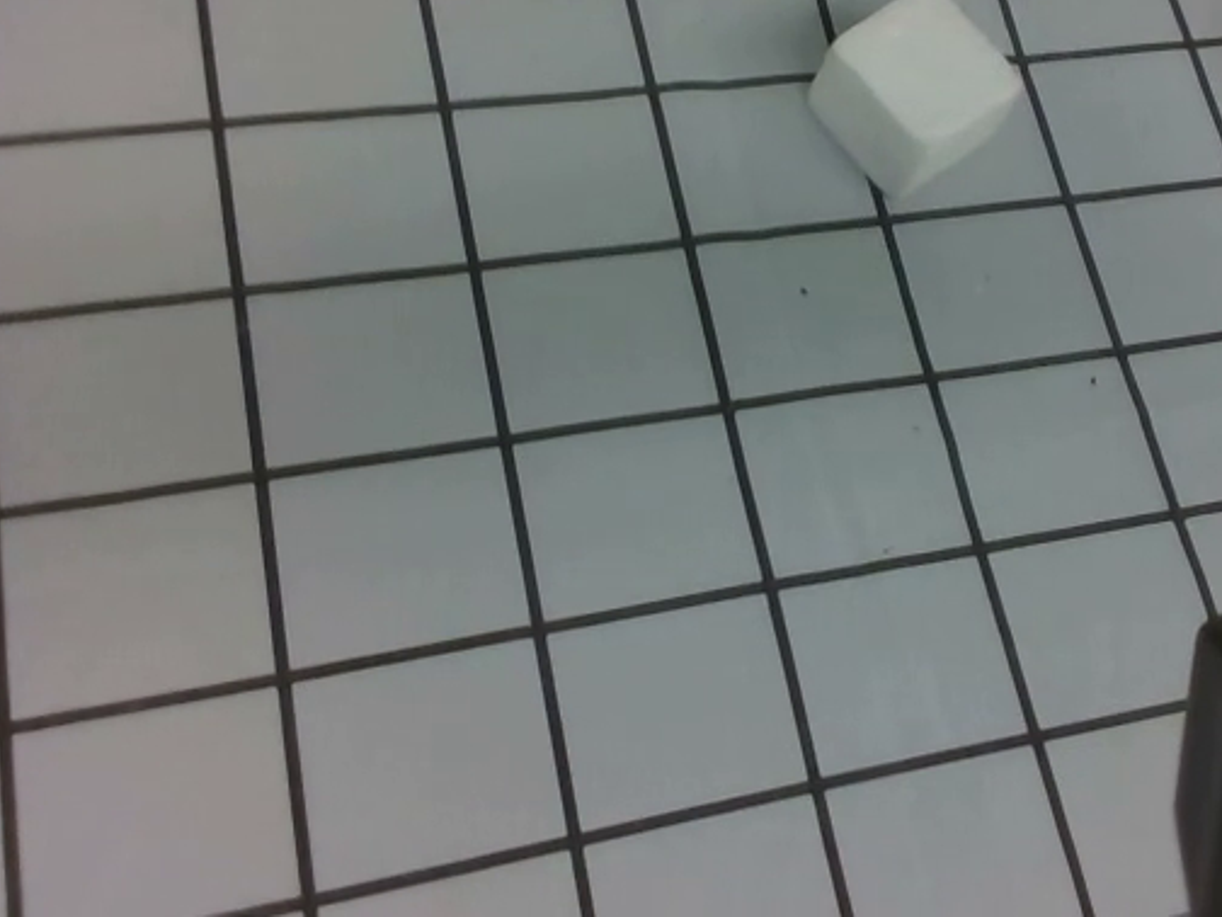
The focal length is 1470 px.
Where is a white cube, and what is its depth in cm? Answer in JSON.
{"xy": [917, 88], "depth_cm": 35.5}
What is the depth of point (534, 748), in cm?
30.4
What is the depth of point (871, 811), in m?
0.314
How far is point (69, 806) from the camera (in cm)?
28.2
